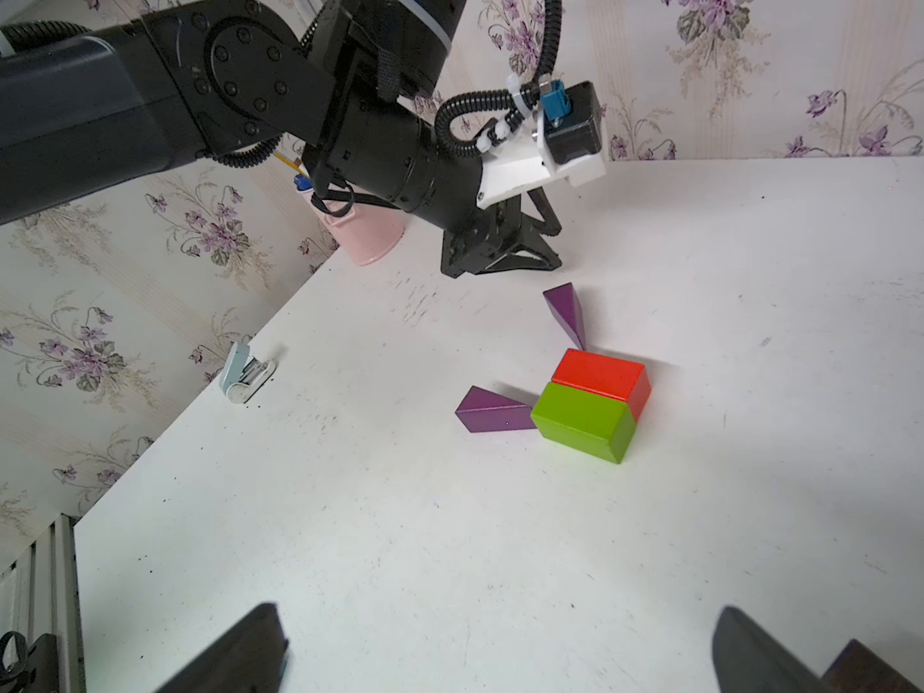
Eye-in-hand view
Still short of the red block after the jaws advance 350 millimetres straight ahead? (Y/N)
N
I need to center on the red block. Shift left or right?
right
